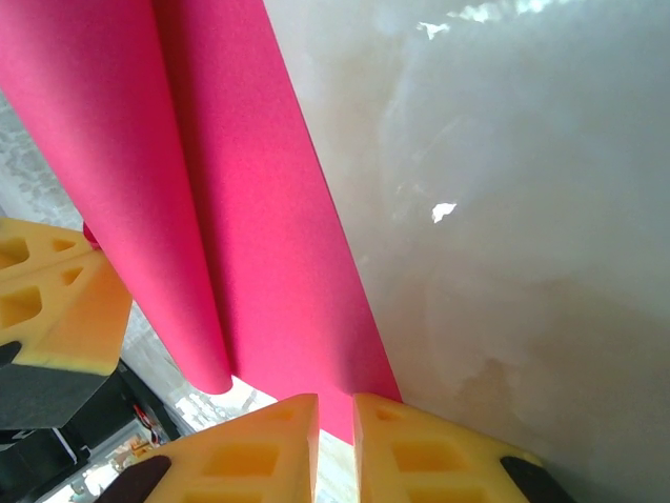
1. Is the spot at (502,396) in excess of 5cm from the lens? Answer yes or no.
yes
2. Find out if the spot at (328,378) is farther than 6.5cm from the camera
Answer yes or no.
yes
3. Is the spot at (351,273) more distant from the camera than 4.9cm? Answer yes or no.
yes
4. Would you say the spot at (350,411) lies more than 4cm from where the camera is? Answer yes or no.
yes
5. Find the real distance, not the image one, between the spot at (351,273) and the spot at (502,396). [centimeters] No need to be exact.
approx. 3cm
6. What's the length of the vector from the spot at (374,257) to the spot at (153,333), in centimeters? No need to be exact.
approx. 21cm
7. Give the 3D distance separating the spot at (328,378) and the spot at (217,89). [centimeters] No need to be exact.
approx. 7cm
